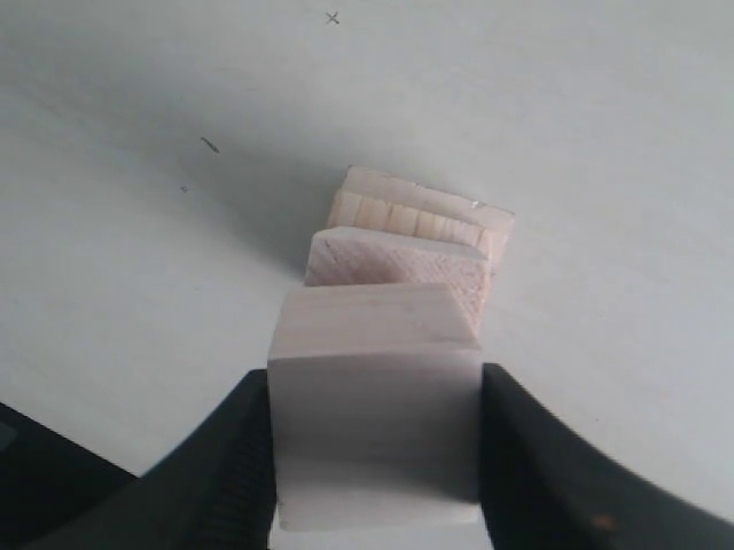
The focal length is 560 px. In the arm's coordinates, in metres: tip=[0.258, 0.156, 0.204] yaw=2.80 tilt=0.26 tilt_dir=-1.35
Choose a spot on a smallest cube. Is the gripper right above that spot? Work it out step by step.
Smallest cube: pixel (375, 401)
Going straight down, the gripper lands at: (372, 410)
Error right in the image ≈ 0.002 m
Error up in the image ≈ 0.007 m
Image right, in the arm's axes = (cos(yaw), sin(yaw)) = (cos(2.80), sin(2.80)) = (-0.942, 0.335)
Image up, in the arm's axes = (-sin(yaw), cos(yaw)) = (-0.335, -0.942)
Move = error right × image right + error up × image up = 0.002 × (-0.942, 0.335) + 0.007 × (-0.335, -0.942) = (-0.004, -0.006) m
New position = tip + move = (0.258, 0.156) + (-0.004, -0.006) = (0.254, 0.150) m
Distance to move = √((-0.004)² + (-0.006)²) = 0.007 m
Lined up (within 0.02 m)? 0.007 < 0.02, so yes
